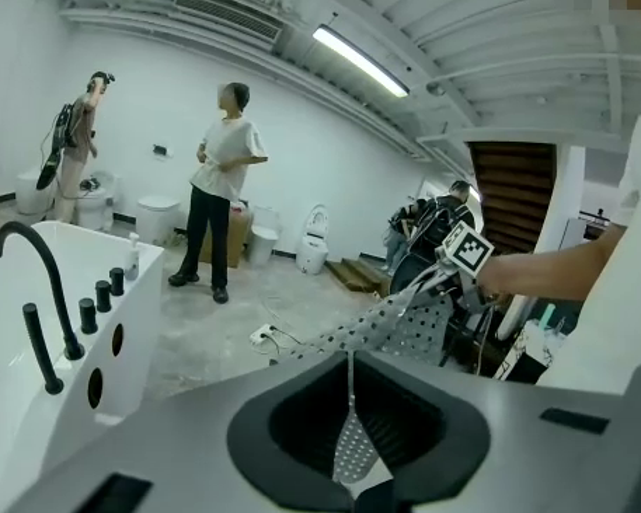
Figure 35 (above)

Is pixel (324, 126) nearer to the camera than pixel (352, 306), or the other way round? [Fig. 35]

Pixel (352, 306)

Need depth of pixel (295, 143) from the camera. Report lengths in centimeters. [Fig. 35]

286 cm

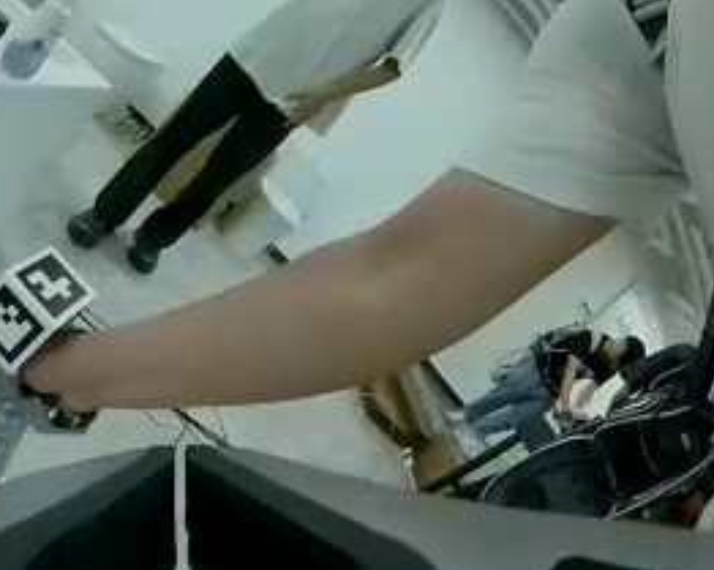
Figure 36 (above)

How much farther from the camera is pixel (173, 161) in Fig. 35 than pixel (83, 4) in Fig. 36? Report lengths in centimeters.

41 cm

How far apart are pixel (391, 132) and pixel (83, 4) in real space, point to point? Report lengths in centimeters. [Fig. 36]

234 cm

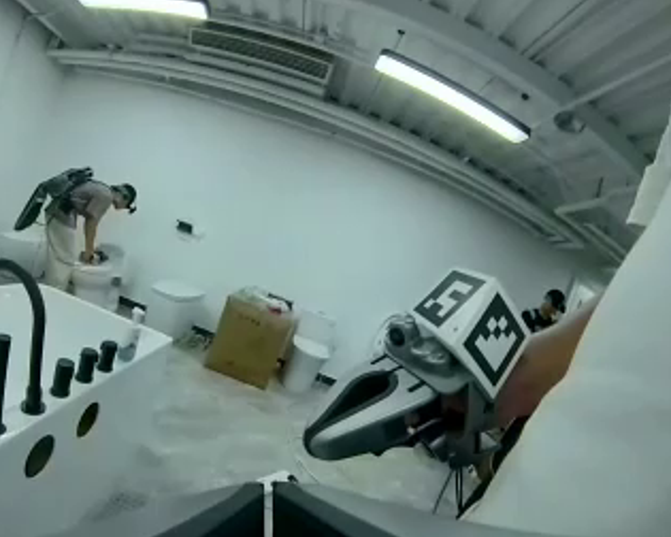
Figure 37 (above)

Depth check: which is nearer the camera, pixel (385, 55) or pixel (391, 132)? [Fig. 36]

Pixel (385, 55)

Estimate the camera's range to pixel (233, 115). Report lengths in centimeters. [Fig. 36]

135 cm

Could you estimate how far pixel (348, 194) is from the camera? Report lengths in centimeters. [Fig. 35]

342 cm

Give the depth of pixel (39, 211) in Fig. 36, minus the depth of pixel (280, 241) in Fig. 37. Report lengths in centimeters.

-219 cm

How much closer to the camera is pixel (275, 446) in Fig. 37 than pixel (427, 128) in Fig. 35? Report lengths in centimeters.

105 cm

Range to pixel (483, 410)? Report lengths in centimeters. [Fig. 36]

302 cm

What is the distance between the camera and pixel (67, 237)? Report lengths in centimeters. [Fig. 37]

211 cm

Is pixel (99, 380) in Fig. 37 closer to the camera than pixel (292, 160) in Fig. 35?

Yes

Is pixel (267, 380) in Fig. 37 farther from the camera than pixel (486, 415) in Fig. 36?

No

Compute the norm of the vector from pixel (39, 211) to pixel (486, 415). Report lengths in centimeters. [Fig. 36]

297 cm

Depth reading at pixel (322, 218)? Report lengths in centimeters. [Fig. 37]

331 cm

